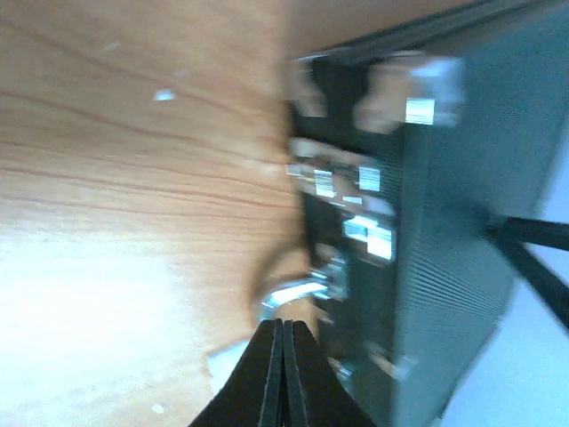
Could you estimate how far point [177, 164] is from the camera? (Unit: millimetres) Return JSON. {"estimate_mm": 127}
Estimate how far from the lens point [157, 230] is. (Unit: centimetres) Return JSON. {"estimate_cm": 13.1}
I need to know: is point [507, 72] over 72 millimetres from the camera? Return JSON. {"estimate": true}
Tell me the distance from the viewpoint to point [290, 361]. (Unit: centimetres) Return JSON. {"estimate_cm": 7.0}
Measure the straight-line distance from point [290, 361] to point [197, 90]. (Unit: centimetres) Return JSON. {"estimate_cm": 9.5}
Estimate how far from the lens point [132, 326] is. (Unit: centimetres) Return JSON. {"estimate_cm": 13.8}
